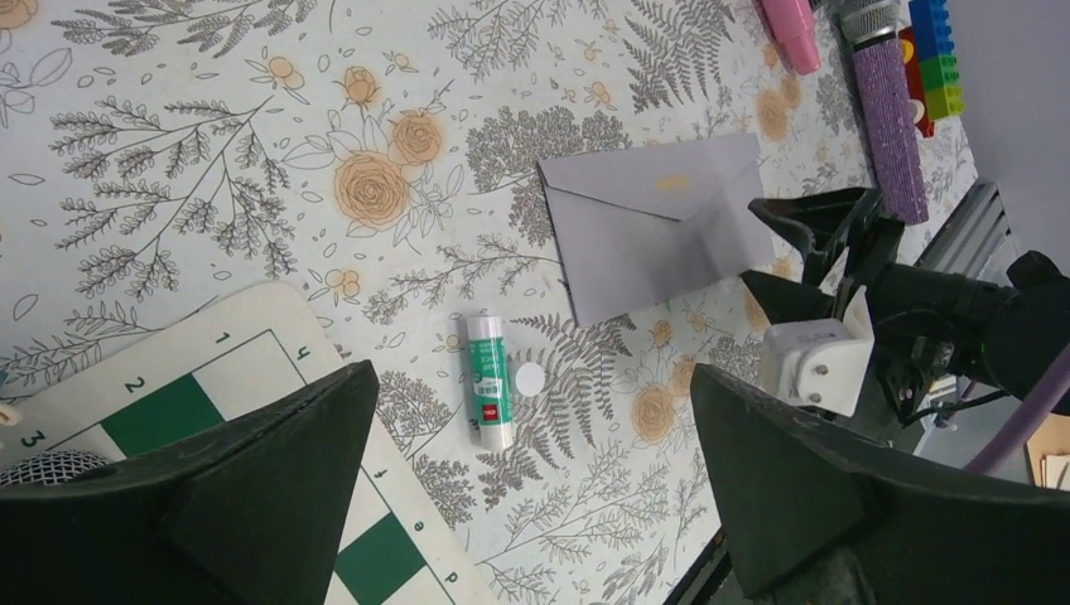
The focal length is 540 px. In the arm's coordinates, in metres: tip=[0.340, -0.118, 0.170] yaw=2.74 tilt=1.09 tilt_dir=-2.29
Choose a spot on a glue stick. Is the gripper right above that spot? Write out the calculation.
Glue stick: at (485, 327)
Going straight down, the gripper lands at: (377, 375)
Error right in the picture ≈ 0.052 m
Error up in the picture ≈ 0.026 m
Picture right, in the arm's axes = (cos(yaw), sin(yaw)) = (cos(2.74), sin(2.74)) = (-0.920, 0.391)
Picture up, in the arm's axes = (-sin(yaw), cos(yaw)) = (-0.391, -0.920)
Move = error right × picture right + error up × picture up = 0.052 × (-0.920, 0.391) + 0.026 × (-0.391, -0.920) = (-0.058, -0.004) m
Goal = tip + move = (0.340, -0.118) + (-0.058, -0.004) = (0.282, -0.122) m
Distance to move = √((-0.058)² + (-0.004)²) = 0.058 m
Lined up (within 0.02 m)? 0.058 ≥ 0.02, so no
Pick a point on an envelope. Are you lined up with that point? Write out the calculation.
Envelope: at (659, 232)
Going straight down, the gripper lands at: (377, 375)
Error right in the picture ≈ 0.198 m
Error up in the picture ≈ 0.104 m
Picture right, in the arm's axes = (cos(yaw), sin(yaw)) = (cos(2.74), sin(2.74)) = (-0.920, 0.391)
Picture up, in the arm's axes = (-sin(yaw), cos(yaw)) = (-0.391, -0.920)
Move = error right × picture right + error up × picture up = 0.198 × (-0.920, 0.391) + 0.104 × (-0.391, -0.920) = (-0.223, -0.018) m
Goal = tip + move = (0.340, -0.118) + (-0.223, -0.018) = (0.117, -0.136) m
Distance to move = √((-0.223)² + (-0.018)²) = 0.224 m
Lined up (within 0.02 m)? 0.224 ≥ 0.02, so no
